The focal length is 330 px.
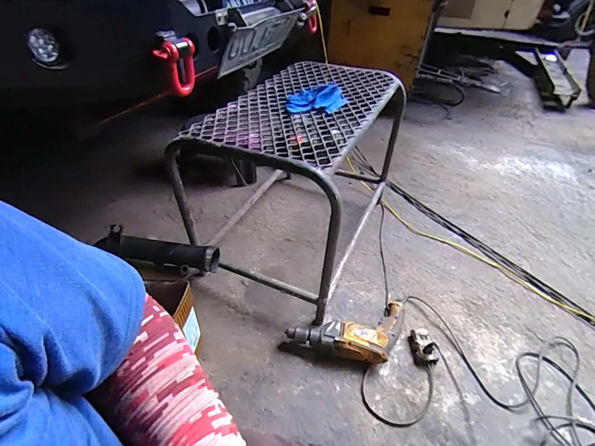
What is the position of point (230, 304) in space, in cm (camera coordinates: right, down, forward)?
(-20.5, 24.9, 99.9)

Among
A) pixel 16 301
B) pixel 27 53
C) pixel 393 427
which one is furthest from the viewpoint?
pixel 393 427

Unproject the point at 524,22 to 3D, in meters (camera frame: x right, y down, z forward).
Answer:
(1.456, -1.290, 2.104)

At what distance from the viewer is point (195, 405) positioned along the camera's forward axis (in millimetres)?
271

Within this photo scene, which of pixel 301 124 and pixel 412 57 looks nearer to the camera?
pixel 301 124

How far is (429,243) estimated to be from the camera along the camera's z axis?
1.221 metres

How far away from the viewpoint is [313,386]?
2.701 ft

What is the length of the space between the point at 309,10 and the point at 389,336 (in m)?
1.110

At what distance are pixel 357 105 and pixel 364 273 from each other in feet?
1.759

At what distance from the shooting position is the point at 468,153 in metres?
1.766

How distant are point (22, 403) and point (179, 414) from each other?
129 millimetres

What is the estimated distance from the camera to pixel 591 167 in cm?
171.8

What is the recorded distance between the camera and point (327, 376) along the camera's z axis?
84.2 centimetres

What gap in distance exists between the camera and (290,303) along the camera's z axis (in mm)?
997

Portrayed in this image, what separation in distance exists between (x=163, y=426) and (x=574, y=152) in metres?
2.372

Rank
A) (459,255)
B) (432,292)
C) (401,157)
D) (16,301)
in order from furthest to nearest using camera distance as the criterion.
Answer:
(401,157) > (459,255) > (432,292) > (16,301)

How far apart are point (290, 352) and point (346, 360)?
15.0 cm

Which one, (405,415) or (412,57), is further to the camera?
(412,57)

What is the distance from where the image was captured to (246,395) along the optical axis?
79.9 centimetres

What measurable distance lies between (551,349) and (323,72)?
107.8cm

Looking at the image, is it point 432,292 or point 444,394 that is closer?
point 444,394

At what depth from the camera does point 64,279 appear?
0.669 feet

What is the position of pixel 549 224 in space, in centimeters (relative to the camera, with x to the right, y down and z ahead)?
(104.3, 0.5, 135.3)
